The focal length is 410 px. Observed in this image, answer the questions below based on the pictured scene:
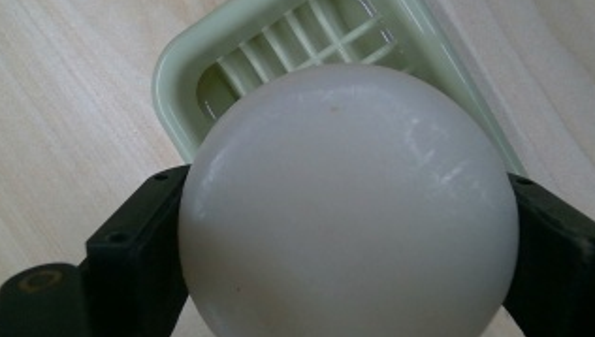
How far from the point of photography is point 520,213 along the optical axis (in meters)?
0.080

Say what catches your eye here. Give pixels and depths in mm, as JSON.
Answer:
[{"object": "round white ball", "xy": [349, 224], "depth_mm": 73}, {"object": "pale green slatted tray", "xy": [179, 76], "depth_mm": 122}]

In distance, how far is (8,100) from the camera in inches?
6.35

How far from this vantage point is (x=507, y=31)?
0.143m

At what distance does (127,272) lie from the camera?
6.5 centimetres

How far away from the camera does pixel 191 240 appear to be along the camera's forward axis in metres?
0.078

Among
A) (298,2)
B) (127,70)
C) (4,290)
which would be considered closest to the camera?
(4,290)

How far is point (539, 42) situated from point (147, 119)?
0.146 meters

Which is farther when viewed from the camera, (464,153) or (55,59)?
(55,59)

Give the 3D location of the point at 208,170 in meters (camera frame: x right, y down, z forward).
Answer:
(-0.016, 0.000, 0.075)

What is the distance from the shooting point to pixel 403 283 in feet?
0.244

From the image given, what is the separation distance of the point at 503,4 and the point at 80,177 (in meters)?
0.172

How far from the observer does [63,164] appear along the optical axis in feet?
0.535

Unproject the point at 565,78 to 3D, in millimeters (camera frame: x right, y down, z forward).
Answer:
(95, -32, 144)

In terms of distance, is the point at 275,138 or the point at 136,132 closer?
the point at 275,138

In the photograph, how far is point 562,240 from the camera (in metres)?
0.070

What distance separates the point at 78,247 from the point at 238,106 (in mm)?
129

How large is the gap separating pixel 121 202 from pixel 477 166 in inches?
5.40
